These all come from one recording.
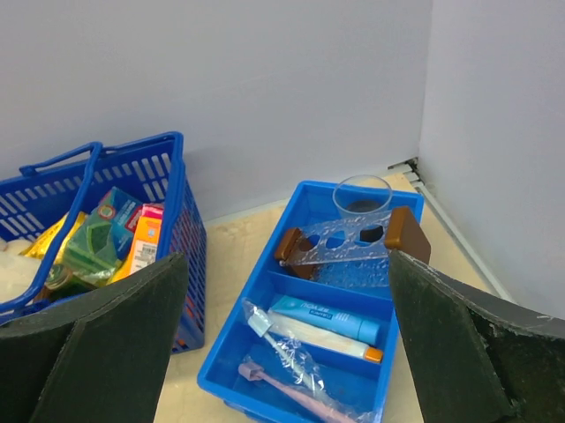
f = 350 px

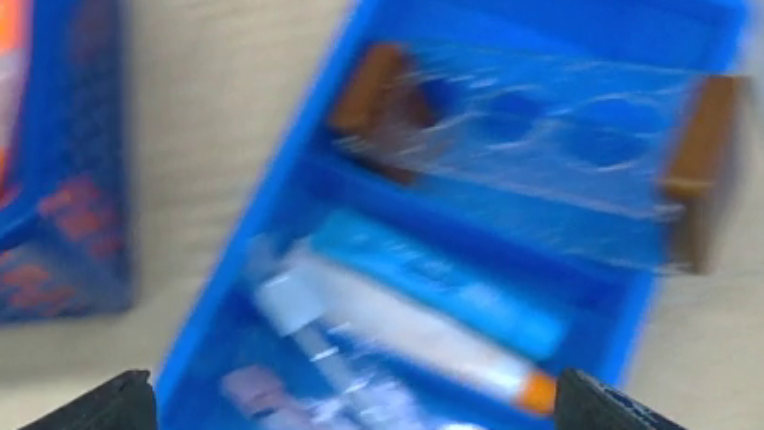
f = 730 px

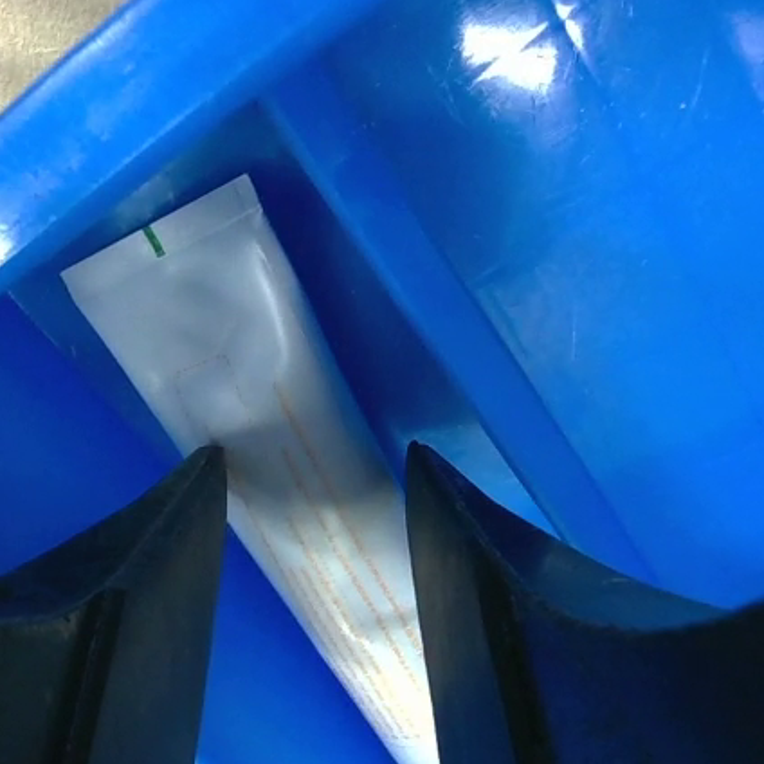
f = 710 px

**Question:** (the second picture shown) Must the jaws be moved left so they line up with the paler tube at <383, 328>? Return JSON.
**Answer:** {"answer": false}

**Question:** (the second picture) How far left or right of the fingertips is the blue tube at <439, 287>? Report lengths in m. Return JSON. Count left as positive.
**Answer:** {"left_m": -0.04}

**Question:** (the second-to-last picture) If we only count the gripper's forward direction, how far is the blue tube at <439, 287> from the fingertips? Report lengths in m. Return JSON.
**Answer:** {"answer_m": 0.18}

